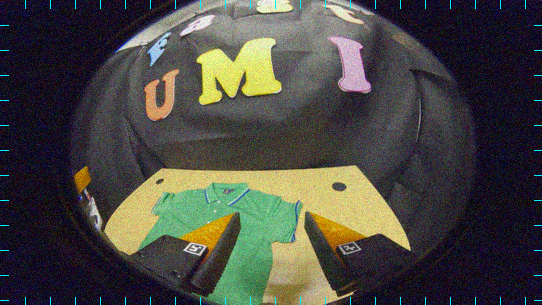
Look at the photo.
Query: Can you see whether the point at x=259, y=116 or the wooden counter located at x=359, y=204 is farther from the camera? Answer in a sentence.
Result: Comparing how far the point at x=259, y=116 and the wooden counter located at x=359, y=204 are from the camera, the farther is the point at x=259, y=116.
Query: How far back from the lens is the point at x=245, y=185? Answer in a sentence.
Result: The point at x=245, y=185 appears at a camera distance of 49.3 cm.
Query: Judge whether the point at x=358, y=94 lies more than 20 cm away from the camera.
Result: yes
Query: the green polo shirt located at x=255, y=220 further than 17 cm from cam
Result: yes
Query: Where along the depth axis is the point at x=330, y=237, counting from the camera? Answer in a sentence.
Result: The scene depth at the point at x=330, y=237 is 8.2 cm.
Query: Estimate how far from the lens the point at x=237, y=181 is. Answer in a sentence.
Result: The point at x=237, y=181 sits 53.6 cm from the camera.
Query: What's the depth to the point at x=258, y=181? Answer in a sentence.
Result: Relative to the camera, the point at x=258, y=181 sits at a depth of 52.4 cm.
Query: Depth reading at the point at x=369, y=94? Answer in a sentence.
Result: The camera sees the point at x=369, y=94 at a depth of 38.3 cm.
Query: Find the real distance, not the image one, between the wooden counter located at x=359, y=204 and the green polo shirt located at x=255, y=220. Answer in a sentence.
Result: The real-world distance between the wooden counter located at x=359, y=204 and the green polo shirt located at x=255, y=220 is approximately 32.6 cm.
